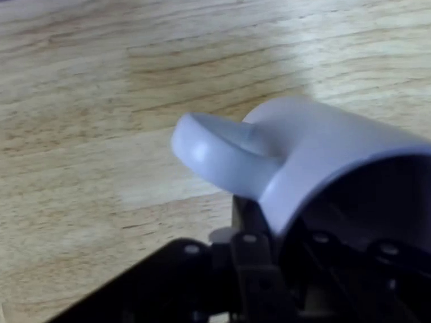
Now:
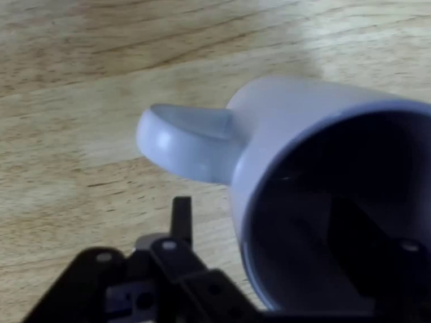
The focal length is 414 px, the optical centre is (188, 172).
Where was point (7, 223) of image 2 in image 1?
[46, 263]
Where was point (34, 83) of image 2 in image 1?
[78, 138]
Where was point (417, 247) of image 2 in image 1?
on the gripper
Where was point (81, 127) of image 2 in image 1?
[118, 176]
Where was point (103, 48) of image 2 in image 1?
[142, 108]
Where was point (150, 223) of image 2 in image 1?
hidden
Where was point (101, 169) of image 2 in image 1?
[135, 212]
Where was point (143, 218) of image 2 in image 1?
hidden
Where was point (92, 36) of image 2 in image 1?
[132, 97]
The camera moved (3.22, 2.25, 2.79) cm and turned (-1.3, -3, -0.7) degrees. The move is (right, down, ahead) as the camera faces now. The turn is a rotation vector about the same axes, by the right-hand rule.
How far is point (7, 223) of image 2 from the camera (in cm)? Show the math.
Same point in image 1: (46, 263)
Lens distortion: small
Without the rotation = (46, 263) rotated by (1.3, 3, 0.7) degrees = (69, 250)
Parallax in x = 69 − 7 = 62 px
Pixels from centre = 69 − 188 = -119 px
Depth = (focal length × move right − pixels from centre × move ahead) ÷ parallax = (414 × 3.22 − (-119) × 2.79) ÷ 62 = (1333.08 − (-332.01)) ÷ 62 = 1665.09 ÷ 62 = 26.9 cm
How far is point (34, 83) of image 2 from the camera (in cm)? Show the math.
Same point in image 1: (78, 138)
Lens distortion: small
Without the rotation = (78, 138) rotated by (1.3, 3, 0.7) degrees = (101, 128)
Parallax in x = 101 − 34 = 67 px
Pixels from centre = 101 − 188 = -87 px
Depth = (focal length × move right − pixels from centre × move ahead) ÷ parallax = (414 × 3.22 − (-87) × 2.79) ÷ 67 = (1333.08 − (-242.73)) ÷ 67 = 1575.81 ÷ 67 = 23.5 cm
